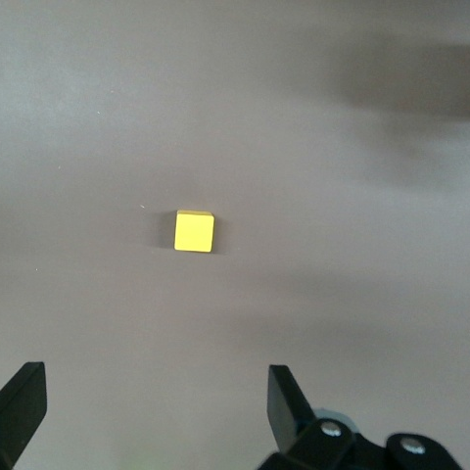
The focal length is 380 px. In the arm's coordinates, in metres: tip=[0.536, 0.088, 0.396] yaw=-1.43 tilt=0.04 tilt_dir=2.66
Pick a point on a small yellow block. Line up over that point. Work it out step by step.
Small yellow block: at (195, 225)
Spot straight below the gripper: (181, 242)
Error right in the picture ≈ 0.018 m
Error up in the picture ≈ 0.022 m
Picture right, in the arm's axes = (cos(yaw), sin(yaw)) = (cos(-1.43), sin(-1.43)) = (0.140, -0.990)
Picture up, in the arm's axes = (-sin(yaw), cos(yaw)) = (0.990, 0.140)
Move = error right × picture right + error up × picture up = 0.018 × (0.140, -0.990) + 0.022 × (0.990, 0.140) = (0.024, -0.015) m
New position = tip + move = (0.536, 0.088) + (0.024, -0.015) = (0.560, 0.073) m
Length of the move = √(0.024² + (-0.015)²) = 0.028 m
Lined up to begin with (within 0.02 m)? 0.028 ≥ 0.02, so no
